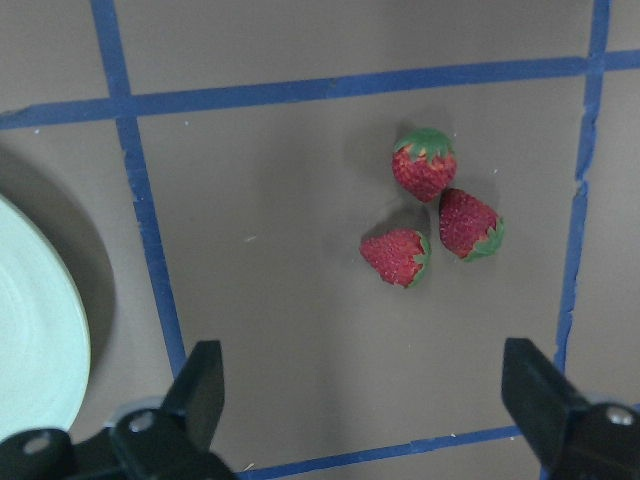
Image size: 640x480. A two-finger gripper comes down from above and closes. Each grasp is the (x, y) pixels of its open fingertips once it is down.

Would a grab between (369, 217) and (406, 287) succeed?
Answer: Yes

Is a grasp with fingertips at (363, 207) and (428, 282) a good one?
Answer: Yes

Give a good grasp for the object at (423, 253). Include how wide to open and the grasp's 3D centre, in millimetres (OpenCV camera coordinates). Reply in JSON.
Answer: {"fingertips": [[390, 196], [394, 303]], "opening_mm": 63, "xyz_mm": [35, 7, 254]}

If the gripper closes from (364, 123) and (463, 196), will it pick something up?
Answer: No

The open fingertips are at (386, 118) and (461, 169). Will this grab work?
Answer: Yes

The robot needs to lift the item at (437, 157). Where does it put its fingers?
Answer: [[388, 206], [445, 109]]

